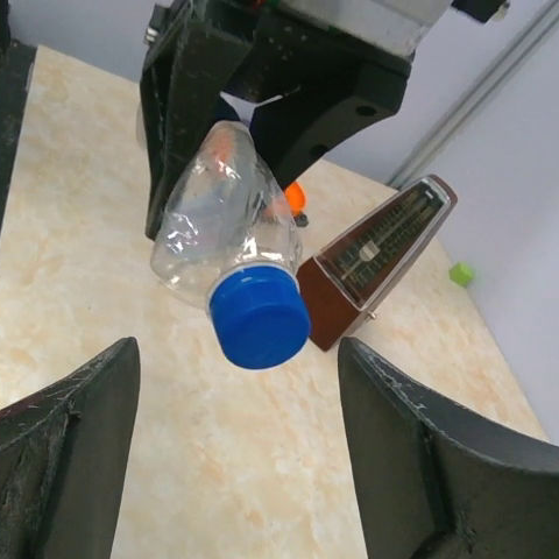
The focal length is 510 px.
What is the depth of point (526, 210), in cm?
78.3
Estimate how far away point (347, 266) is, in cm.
52.3
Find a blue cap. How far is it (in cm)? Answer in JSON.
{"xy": [257, 309], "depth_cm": 15.0}
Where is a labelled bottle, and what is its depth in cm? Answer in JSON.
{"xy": [226, 245], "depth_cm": 17.6}
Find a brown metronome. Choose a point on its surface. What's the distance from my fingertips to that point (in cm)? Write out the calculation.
Where the fingertips would meet: pixel (239, 352), depth ≈ 14.9 cm
Brown metronome: pixel (349, 274), depth ≈ 52.2 cm
Ahead = object depth − fingertip depth = 52.2 − 14.9 = 37.3 cm
Right of the fingertips ≈ 10.4 cm
Down from the fingertips ≈ -3.0 cm
Total distance = √(ahead² + right² + down²) = √(37.3² + 10.4² + (-3.0)²) = 38.8 cm
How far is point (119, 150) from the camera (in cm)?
58.9
